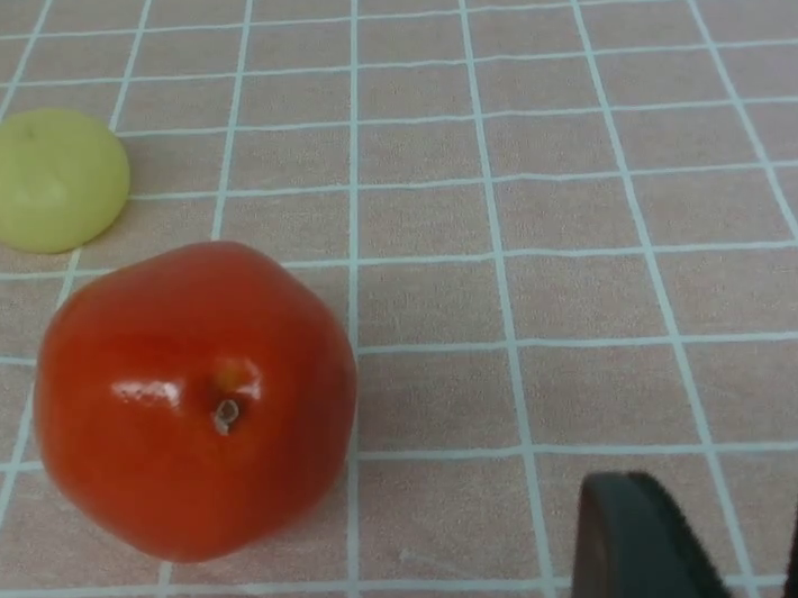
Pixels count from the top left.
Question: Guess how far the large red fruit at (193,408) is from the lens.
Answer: It's about 21.7 cm away.

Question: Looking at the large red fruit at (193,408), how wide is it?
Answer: I'd estimate 7.7 cm.

